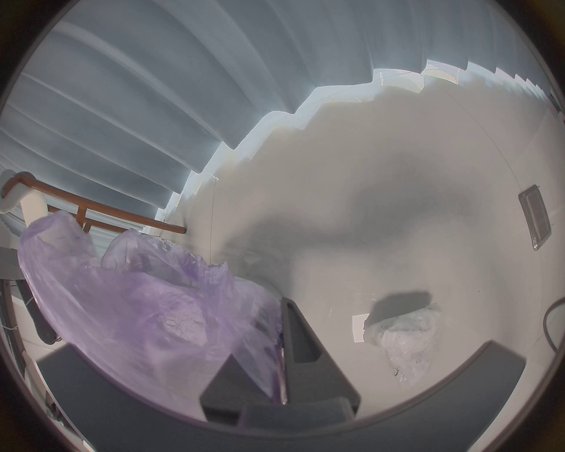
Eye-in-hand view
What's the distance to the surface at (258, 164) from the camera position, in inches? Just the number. 16.3
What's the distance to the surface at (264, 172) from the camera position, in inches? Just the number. 15.4
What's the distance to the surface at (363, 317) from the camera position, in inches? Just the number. 7.8
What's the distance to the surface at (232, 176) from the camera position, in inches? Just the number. 18.3
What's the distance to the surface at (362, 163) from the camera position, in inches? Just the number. 10.3
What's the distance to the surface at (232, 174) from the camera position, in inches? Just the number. 18.3
